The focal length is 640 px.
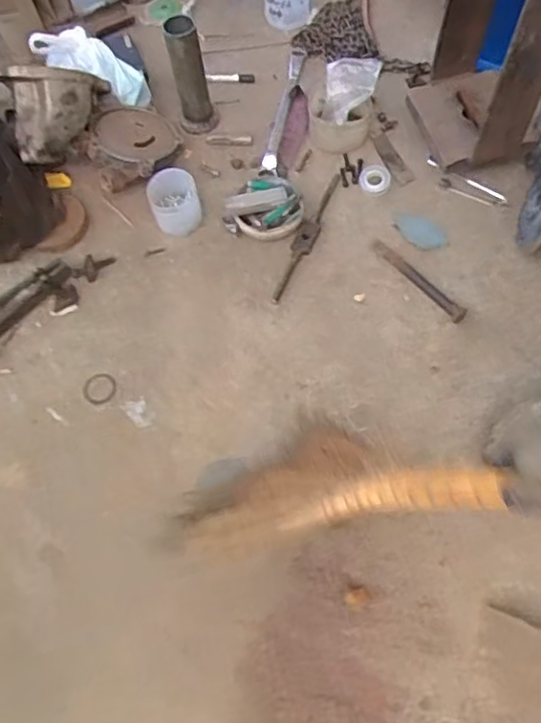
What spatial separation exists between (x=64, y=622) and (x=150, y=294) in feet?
1.639

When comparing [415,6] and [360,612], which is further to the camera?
[415,6]

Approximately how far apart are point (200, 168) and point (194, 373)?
0.411 metres

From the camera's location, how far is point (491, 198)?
1.149 m

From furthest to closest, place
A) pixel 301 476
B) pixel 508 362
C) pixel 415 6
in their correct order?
1. pixel 415 6
2. pixel 508 362
3. pixel 301 476

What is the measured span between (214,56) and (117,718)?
1.152 meters

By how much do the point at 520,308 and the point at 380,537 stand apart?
1.458 feet

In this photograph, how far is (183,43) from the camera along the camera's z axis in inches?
40.83

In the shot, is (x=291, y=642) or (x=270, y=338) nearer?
(x=291, y=642)

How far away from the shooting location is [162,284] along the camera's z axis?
113.7cm

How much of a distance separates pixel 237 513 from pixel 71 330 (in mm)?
447

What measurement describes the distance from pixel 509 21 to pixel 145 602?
1.117 metres

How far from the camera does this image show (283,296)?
3.627 ft

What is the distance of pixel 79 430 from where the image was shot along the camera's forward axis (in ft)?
3.432

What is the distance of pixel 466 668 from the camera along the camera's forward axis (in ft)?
2.919

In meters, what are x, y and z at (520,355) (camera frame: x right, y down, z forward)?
(0.418, -0.011, 1.046)

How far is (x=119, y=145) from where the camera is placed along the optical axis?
1148 millimetres

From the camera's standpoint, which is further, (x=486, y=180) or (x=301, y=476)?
(x=486, y=180)

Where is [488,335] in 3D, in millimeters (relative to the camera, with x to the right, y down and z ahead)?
(368, -45, 1054)

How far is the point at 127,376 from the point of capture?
3.535 ft

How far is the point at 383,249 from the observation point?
3.687 ft

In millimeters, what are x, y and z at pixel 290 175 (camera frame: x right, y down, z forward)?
(37, -361, 1205)

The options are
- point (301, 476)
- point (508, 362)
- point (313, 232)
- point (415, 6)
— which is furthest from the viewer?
point (415, 6)
